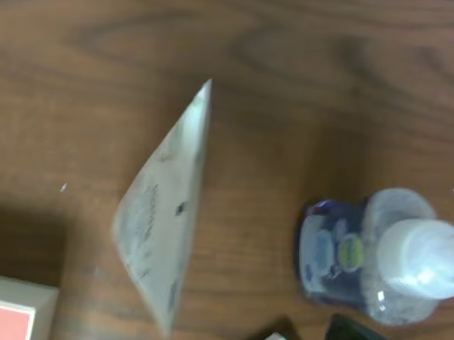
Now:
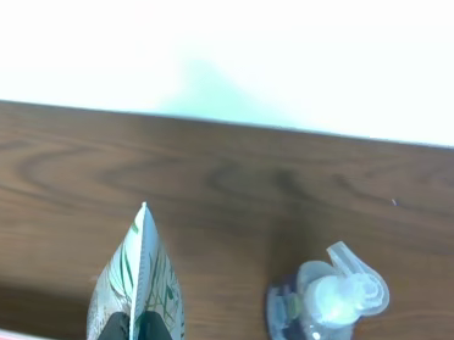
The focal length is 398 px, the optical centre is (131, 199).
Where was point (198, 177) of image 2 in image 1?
[219, 43]
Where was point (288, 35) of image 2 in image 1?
out of view
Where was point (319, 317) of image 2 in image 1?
[394, 277]
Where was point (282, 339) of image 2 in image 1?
[319, 287]
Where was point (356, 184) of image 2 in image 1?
[452, 63]
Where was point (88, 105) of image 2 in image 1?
out of view
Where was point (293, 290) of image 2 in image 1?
[354, 230]
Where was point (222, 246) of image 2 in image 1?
[245, 149]
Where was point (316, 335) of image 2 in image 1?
[383, 304]
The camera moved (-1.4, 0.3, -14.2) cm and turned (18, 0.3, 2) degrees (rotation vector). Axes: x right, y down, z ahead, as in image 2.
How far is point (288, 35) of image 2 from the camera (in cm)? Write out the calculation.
In image 1: out of view, so can't triangulate
Estimated depth ≈ 39.1 cm
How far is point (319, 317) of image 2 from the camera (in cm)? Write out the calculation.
In image 1: (394, 277)
Lens distortion: small
Without the rotation = (394, 277) rotated by (-18, -0.3, -2) degrees = (427, 409)
Disparity in x = 427 − 319 = 108 px
Pixels from centre = 427 − 131 = 296 px
Depth = (focal length × move right − pixels from centre × move ahead) / disparity = (398 × (-1.4) − 296 × (-14.2)) / 108 = (-557.2 − (-4203.2)) / 108 = 3646 / 108 = 33.8 cm
